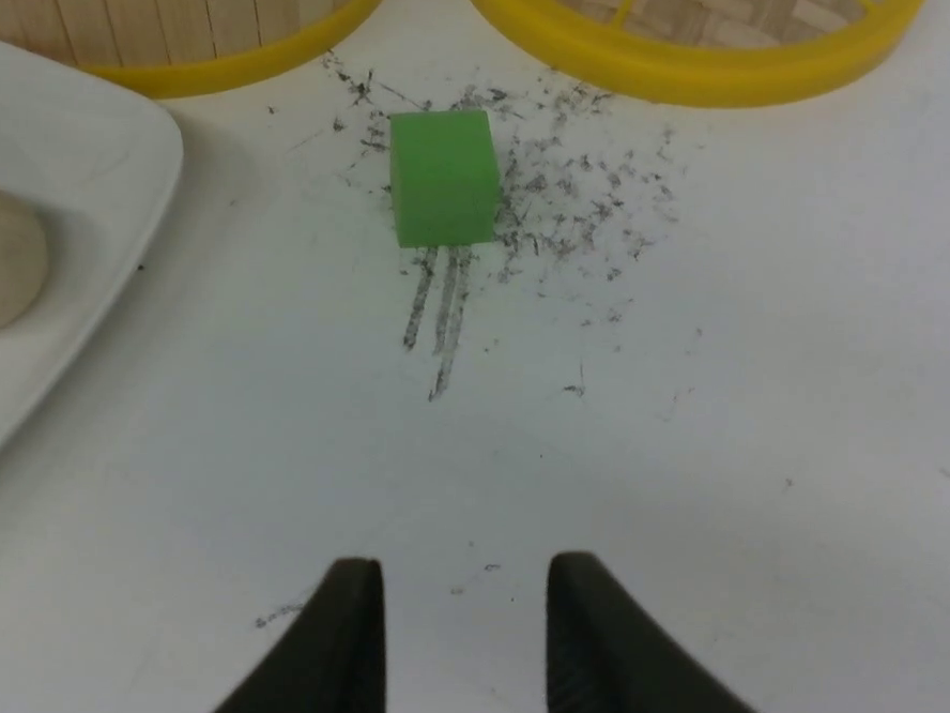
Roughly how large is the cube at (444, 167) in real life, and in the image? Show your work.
Physical size ≈ 4.7 cm
Edge pixels: (442, 112), (447, 245)
Size in pixels = √((447 − 442)² + (245 − 112)²) = 133 px
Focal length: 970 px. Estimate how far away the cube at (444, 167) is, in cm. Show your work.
Depth = focal length × physical size ÷ size in pixels = 970 × 4.7 ÷ 133 = 34.3 cm
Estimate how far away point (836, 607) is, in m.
0.289
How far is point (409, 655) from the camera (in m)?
0.277
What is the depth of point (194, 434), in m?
0.311
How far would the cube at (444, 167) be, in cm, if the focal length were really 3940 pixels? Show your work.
Depth = focal length × physical size ÷ size in pixels = 3940 × 4.7 ÷ 133 = 139.2 cm
